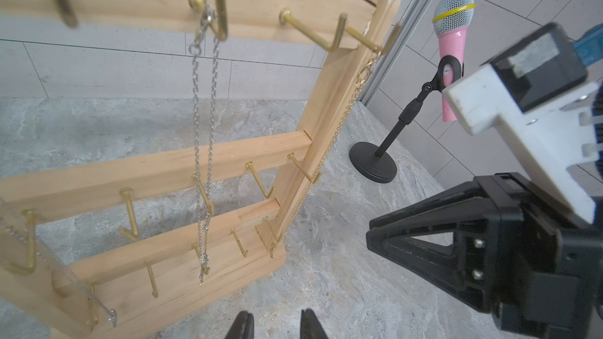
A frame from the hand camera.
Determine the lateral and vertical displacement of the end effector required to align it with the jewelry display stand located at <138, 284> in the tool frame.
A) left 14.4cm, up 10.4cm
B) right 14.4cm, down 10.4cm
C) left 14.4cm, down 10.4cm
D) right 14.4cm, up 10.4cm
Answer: C)
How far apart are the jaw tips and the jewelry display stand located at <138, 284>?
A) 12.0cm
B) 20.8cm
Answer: B)
